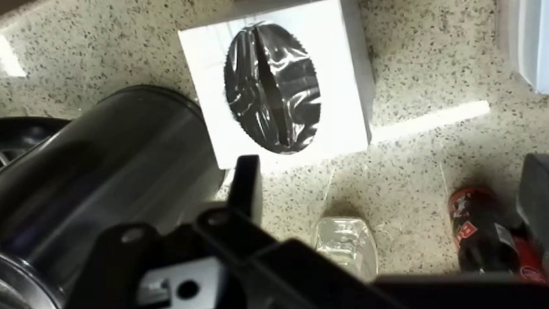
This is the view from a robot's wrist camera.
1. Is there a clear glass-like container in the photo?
Yes, a clear container is sitting near the bottom middle of the view.
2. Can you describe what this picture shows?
A gripper is seen above a speckled surface holding a white box with an oval opening, a large black cylinder, a clear container and a dark bottle with a red label.
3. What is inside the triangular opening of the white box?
The opening is oval rather than triangular, and shiny black plastic shows through it.
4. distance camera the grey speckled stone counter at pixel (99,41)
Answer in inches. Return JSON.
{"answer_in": 19.0}
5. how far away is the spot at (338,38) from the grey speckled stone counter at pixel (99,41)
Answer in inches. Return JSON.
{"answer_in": 11.2}
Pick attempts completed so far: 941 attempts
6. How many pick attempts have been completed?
941 attempts
